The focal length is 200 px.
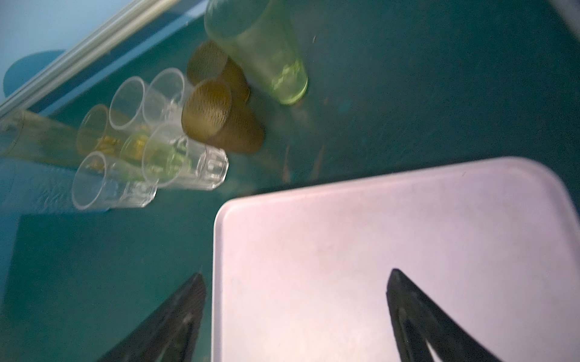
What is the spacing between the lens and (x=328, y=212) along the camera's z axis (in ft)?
0.850

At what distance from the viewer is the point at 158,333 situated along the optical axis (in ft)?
0.208

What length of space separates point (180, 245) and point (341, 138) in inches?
11.88

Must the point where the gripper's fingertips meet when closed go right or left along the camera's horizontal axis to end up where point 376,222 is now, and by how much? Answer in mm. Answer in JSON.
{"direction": "right", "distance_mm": 101}

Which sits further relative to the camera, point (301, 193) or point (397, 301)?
point (301, 193)

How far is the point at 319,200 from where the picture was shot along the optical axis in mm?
267

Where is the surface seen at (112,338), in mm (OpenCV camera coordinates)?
(-303, 274, 344)

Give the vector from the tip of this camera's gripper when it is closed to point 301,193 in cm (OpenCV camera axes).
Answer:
(1.4, -1.6, 18.0)

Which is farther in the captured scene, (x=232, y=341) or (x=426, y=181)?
(x=232, y=341)

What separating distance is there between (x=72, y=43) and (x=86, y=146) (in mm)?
317

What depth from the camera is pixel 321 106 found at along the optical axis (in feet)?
0.976

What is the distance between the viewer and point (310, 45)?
0.328 m

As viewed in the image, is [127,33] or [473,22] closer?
[473,22]

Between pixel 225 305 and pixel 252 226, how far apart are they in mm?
107

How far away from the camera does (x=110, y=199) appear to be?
317 millimetres

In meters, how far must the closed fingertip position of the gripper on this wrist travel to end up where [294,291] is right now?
0.184

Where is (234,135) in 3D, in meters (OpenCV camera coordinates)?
(-0.071, -0.036, 0.252)

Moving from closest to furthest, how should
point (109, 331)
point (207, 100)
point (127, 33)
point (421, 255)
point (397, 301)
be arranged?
point (397, 301) → point (421, 255) → point (207, 100) → point (109, 331) → point (127, 33)

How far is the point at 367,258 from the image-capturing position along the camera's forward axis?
232 millimetres

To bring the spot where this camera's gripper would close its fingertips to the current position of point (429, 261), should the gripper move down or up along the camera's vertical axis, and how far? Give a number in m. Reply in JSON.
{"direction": "down", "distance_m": 0.043}

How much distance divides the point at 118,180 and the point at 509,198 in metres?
0.499

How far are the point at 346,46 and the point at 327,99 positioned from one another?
0.082 metres

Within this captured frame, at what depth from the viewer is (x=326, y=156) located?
278mm

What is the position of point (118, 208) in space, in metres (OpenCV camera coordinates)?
(-0.354, 0.083, 0.415)

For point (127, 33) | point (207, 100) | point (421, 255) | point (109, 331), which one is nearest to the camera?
point (421, 255)

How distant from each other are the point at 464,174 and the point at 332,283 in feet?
0.604

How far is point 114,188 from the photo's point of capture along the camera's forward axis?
317mm
